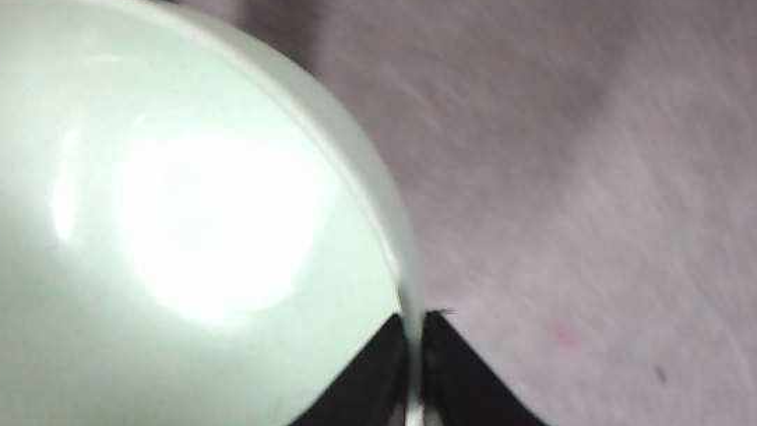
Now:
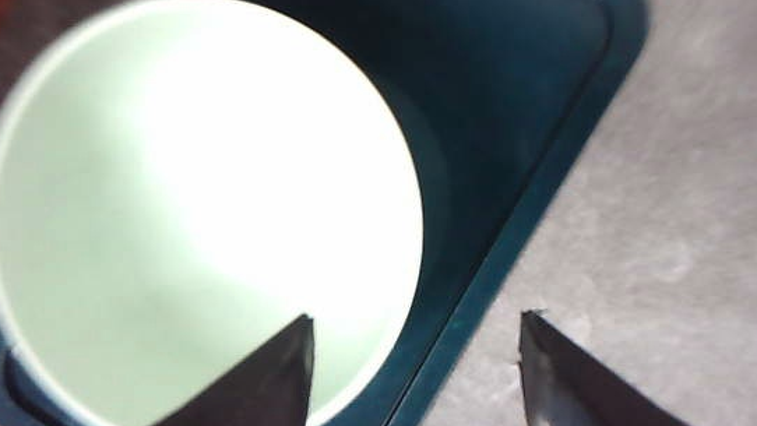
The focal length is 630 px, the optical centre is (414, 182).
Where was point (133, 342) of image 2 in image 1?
out of view
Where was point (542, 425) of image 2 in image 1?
on the gripper
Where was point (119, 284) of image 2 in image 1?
out of view
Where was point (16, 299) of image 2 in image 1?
out of view
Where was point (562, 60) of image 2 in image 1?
out of view
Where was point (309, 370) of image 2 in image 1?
on the gripper
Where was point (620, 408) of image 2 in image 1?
on the gripper
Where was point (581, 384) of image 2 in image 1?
on the gripper
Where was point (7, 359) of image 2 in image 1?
out of view
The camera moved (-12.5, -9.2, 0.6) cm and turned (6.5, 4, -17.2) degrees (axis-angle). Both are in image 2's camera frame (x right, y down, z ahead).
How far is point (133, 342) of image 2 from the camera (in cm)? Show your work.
Match in image 1: out of view, so can't triangulate
Depth by eye ≈ 21.8 cm
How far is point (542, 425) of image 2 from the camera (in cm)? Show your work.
Match in image 1: it moves with the camera, so can't triangulate
Depth by eye ≈ 10.6 cm
